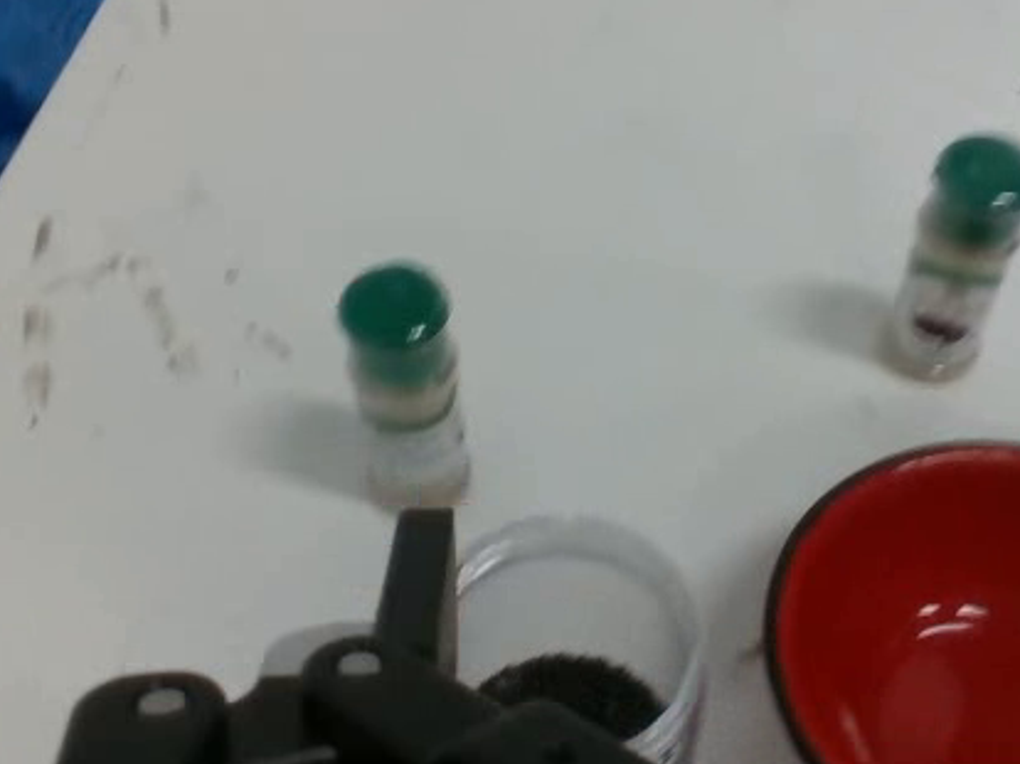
The depth of the jar at (x=986, y=176) is 0.509 m.
From the jar at (x=986, y=176) to the red bowl at (x=937, y=614) it is 0.150 m.
To fit around the jar at (x=986, y=176), the fingers should spread 0.032 m.
